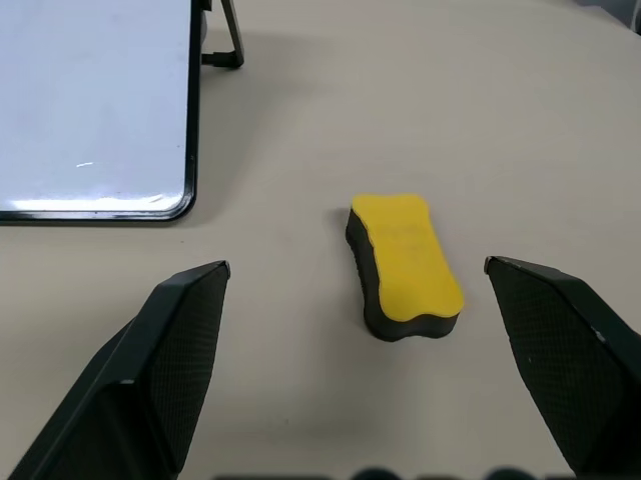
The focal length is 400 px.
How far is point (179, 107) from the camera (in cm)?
18.1
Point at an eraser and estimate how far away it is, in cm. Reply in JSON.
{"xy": [406, 264], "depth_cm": 16.2}
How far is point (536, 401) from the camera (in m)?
0.08
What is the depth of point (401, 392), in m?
0.15
